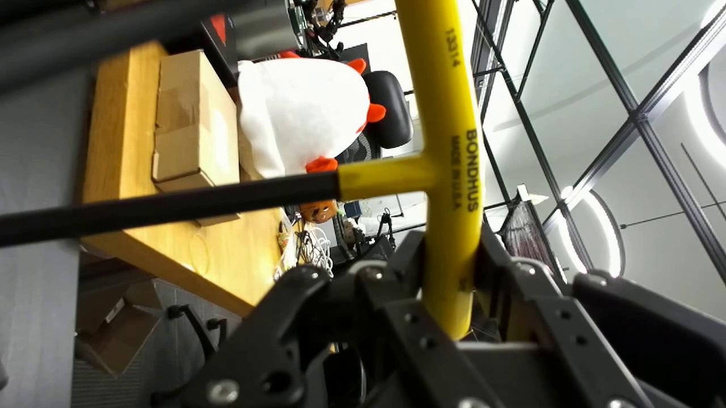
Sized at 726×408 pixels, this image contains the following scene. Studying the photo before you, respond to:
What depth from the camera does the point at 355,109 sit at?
599 mm

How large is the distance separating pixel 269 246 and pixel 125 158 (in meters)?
0.371

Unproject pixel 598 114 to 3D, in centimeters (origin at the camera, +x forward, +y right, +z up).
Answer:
(422.6, 235.5, 91.9)

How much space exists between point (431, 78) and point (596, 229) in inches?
203.84

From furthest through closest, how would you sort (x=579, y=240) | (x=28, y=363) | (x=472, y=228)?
(x=579, y=240) → (x=28, y=363) → (x=472, y=228)

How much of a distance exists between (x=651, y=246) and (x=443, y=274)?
476.2 centimetres

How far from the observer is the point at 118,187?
313 mm

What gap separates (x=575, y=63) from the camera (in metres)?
4.310

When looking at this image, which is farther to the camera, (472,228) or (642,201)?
(642,201)

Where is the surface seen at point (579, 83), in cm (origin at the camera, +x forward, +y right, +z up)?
(434.4, 222.0, 126.4)

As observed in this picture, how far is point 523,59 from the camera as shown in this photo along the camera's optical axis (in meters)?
4.880

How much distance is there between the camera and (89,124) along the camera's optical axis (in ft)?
1.110

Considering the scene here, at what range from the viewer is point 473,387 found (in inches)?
2.88

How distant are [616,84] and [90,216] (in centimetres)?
446.1

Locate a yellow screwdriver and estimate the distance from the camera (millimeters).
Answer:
(446, 131), 119 millimeters

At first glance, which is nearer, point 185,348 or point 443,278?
point 443,278

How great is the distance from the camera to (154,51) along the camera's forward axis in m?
0.426

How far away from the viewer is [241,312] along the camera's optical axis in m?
0.557
